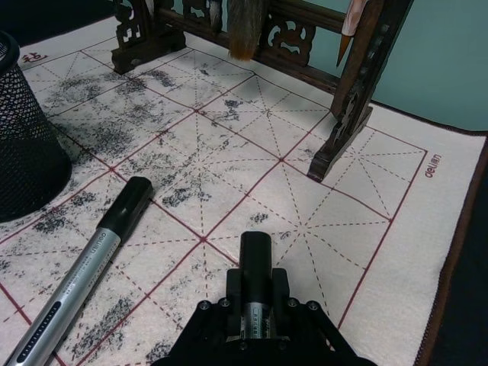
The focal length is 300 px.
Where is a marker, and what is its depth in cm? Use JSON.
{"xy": [34, 348], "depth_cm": 14.4}
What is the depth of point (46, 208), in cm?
21.4
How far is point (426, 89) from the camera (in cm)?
30.1
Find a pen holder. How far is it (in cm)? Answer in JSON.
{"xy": [34, 163], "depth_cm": 19.9}
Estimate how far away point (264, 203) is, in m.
0.228
